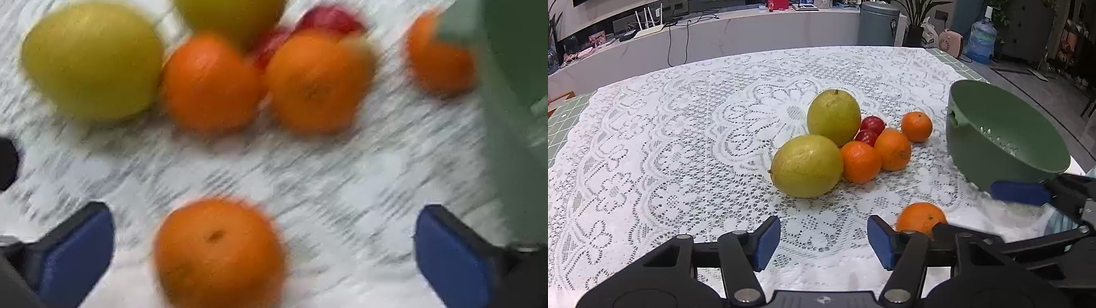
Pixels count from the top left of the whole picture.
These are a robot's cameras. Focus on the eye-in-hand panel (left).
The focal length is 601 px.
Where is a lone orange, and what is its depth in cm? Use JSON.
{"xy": [217, 272], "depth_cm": 18.3}
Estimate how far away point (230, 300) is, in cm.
18.2
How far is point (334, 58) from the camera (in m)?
0.259
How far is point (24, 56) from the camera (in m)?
0.260
